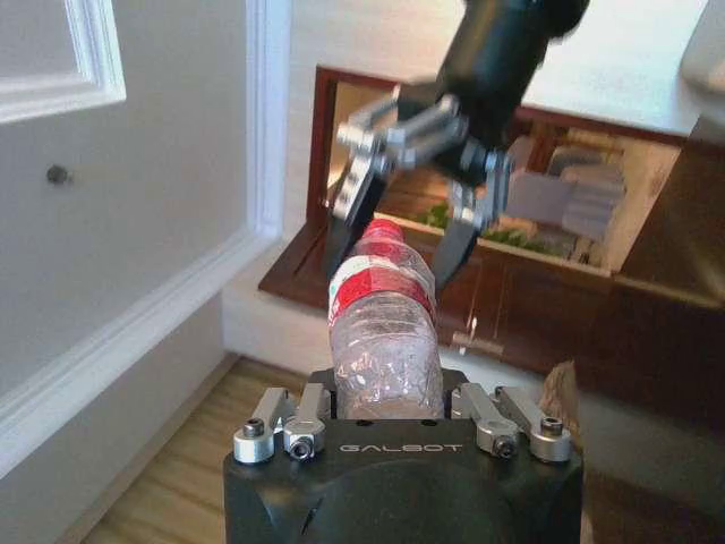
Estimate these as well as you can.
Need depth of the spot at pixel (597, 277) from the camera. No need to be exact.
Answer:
229 cm, roughly.
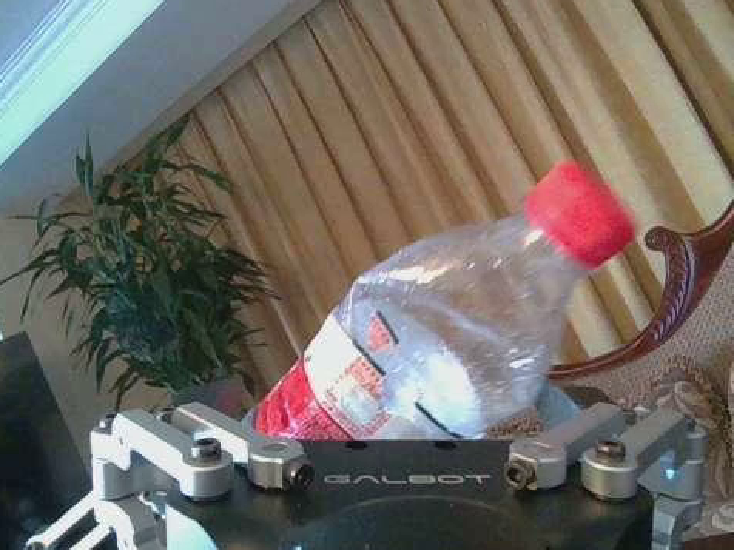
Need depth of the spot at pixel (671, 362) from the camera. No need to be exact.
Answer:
146 cm, roughly.
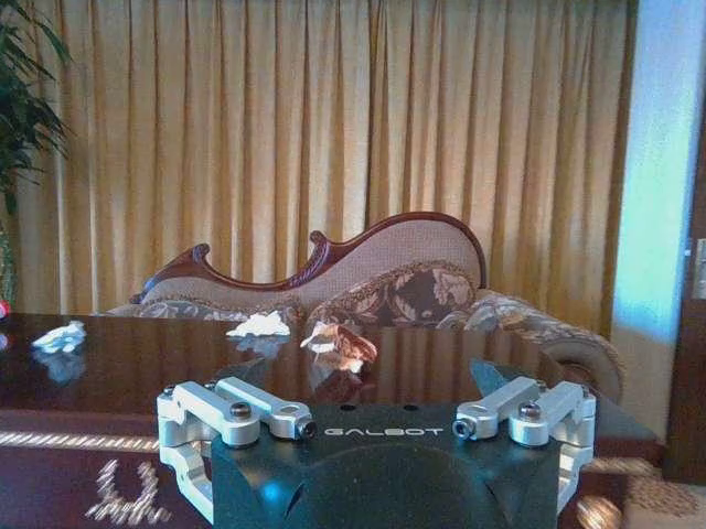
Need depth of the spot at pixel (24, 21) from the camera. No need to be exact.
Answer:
241 cm, roughly.
